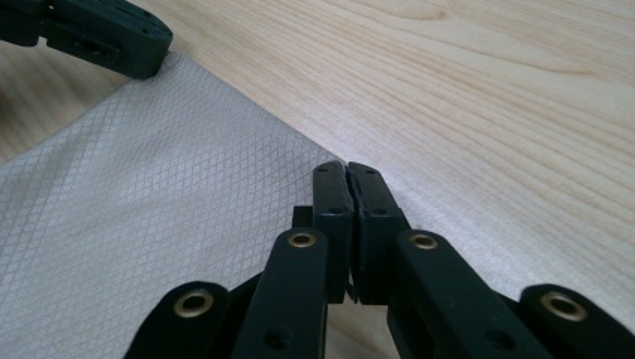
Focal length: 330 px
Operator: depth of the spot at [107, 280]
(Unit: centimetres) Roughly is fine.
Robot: 9 cm
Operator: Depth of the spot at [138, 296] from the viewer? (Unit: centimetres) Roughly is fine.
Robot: 9 cm
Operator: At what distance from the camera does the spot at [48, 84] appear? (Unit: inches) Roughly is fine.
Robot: 6 in
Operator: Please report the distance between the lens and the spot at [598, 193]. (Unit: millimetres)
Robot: 108 mm
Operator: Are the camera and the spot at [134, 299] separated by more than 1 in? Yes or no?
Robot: Yes
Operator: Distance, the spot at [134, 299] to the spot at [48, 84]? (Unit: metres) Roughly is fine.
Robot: 0.13 m
